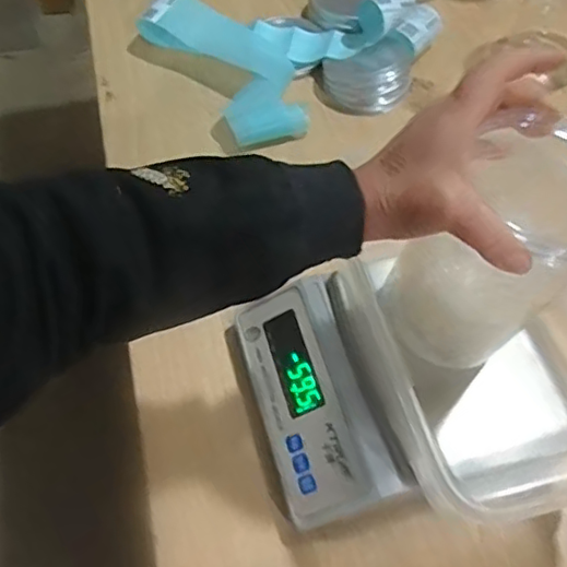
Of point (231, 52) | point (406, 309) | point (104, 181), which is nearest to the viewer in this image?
point (104, 181)

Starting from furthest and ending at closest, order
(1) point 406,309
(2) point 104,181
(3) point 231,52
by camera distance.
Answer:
(3) point 231,52, (1) point 406,309, (2) point 104,181

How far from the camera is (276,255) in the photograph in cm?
36.2

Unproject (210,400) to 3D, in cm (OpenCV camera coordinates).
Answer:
(-6.6, 10.3, 59.1)

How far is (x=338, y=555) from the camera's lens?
53.0 cm

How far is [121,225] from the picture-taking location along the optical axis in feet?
1.090

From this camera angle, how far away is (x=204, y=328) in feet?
2.002

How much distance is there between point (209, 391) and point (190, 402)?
1.9cm

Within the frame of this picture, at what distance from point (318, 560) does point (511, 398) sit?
198 mm

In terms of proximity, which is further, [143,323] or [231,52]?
[231,52]

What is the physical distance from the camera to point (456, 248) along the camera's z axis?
16.79 inches

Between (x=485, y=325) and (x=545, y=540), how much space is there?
0.678ft

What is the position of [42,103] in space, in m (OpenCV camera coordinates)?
(-0.691, -0.515, 1.792)

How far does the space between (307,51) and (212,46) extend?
0.117m

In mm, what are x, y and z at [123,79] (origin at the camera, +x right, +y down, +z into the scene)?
(-200, -256, 790)

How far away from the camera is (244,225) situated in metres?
0.353

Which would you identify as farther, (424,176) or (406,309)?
(406,309)

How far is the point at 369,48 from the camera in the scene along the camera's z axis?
2.466 feet

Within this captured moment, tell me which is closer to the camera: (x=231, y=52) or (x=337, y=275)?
(x=337, y=275)

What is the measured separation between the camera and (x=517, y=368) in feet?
1.815

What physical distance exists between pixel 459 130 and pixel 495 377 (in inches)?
10.66

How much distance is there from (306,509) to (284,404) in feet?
0.273

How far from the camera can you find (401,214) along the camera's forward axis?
360mm
